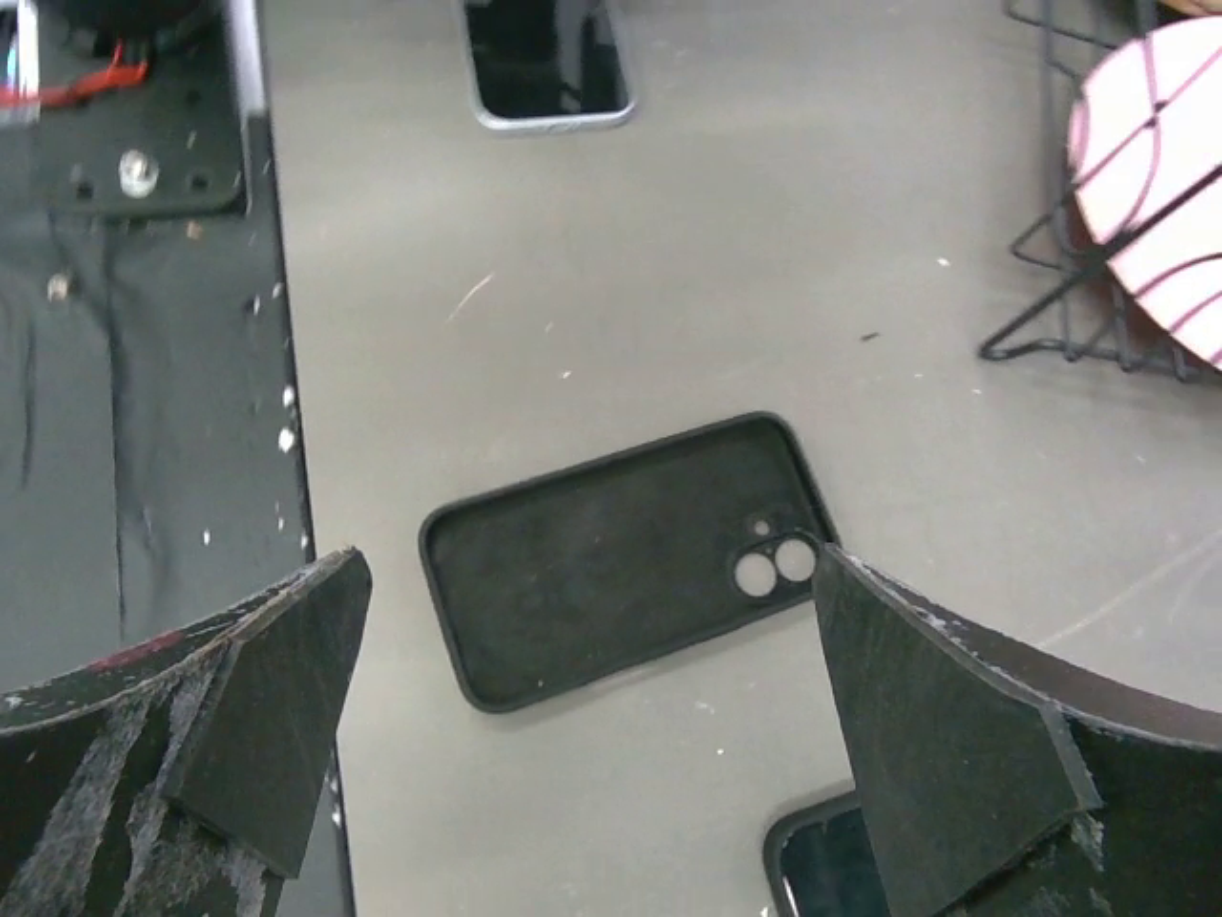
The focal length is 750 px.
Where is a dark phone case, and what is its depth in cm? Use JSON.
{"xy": [587, 572], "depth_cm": 27.8}
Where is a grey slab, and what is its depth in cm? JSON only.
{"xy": [816, 182], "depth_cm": 34.2}
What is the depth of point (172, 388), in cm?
27.0
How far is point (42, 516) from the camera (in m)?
0.250
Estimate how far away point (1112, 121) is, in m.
0.338
